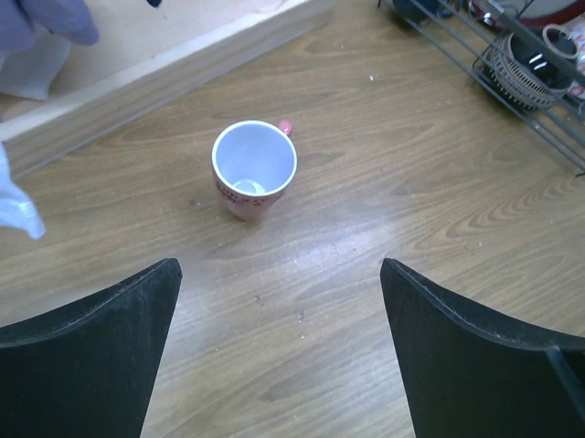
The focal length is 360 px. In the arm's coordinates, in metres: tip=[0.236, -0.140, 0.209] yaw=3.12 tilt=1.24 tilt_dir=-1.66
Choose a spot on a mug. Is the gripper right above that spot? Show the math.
Mug: pixel (254, 169)
Where the gripper would land: (244, 317)
Offset right in the picture ≈ 0.001 m
Offset up in the picture ≈ 0.137 m
Picture right, in the arm's axes = (cos(yaw), sin(yaw)) = (cos(3.12), sin(3.12)) = (-1.000, 0.022)
Picture up, in the arm's axes = (-sin(yaw), cos(yaw)) = (-0.022, -1.000)
Move = offset right * picture right + offset up * picture up = 0.001 * (-1.000, 0.022) + 0.137 * (-0.022, -1.000) = (-0.004, -0.137) m
Goal = tip + move = (0.236, -0.140) + (-0.004, -0.137) = (0.232, -0.277) m
Distance to move = sqrt((-0.004)^2 + (-0.137)^2) = 0.137 m
Lined up (within 0.02 m)? 0.137 >= 0.02, so no
